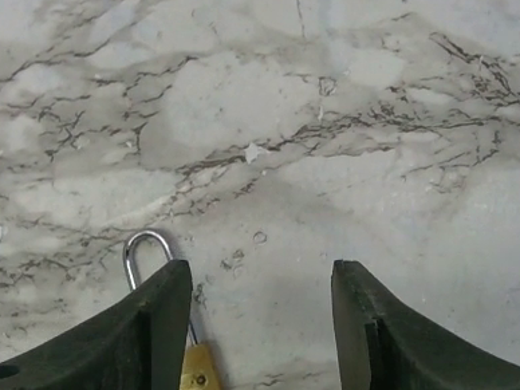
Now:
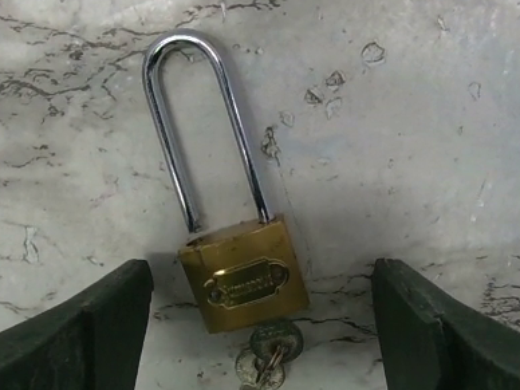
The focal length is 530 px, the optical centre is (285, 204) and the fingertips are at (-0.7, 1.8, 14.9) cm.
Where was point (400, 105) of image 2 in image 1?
[278, 268]
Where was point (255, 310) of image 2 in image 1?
out of view
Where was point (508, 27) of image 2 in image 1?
[339, 219]
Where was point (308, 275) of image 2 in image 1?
[226, 384]
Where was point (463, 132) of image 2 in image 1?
[319, 283]
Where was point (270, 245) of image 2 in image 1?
[195, 360]
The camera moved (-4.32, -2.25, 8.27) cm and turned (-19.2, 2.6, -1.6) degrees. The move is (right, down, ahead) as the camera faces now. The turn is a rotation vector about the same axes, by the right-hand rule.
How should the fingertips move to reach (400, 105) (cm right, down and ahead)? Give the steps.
Match in image 1: (278, 268)
Lens distortion: small
Corrected for the turn = (278, 268) rotated by (19.2, -2.6, 1.6) degrees = (254, 88)
Shift in x = 254 - 400 = -146 px
Pixels from centre = 254 - 285 = -31 px
Depth = (focal length * move right - pixels from centre * move ahead) / shift = (530 * (-4.32) - (-31) * 8.27) / (-146) = (-2289.6 - (-256.37)) / (-146) = -2033.23 / (-146) = 13.9 cm
Right of the camera = (x - centre x) * depth / focal length = (400 - 285) * 13.9 / 530 = 3.0 cm
Down from the camera = (y - centre y) * depth / focal length = (105 - 204) * 13.9 / 530 = -2.6 cm
From the fingertips = (right, down, depth) - fingertips = (3.0, -2.6, 13.9) - (-0.7, 1.8, 14.9) = (3.7, -4.4, -1.0) cm
Is that point where the fingertips would close? no
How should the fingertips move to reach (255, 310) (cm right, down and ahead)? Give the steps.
Match in image 1: out of view, so can't triangulate
Depth by eye ≈ 14.3 cm
Right of the camera = (x - centre x) * depth / focal length = (255 - 285) * 14.3 / 530 = -0.8 cm
Down from the camera = (y - centre y) * depth / focal length = (310 - 204) * 14.3 / 530 = 2.9 cm
From the fingertips = (right, down, depth) - fingertips = (-0.8, 2.9, 14.3) - (-0.7, 1.8, 14.9) = (-0.1, 1.1, -0.6) cm
Is that point where the fingertips would close? yes
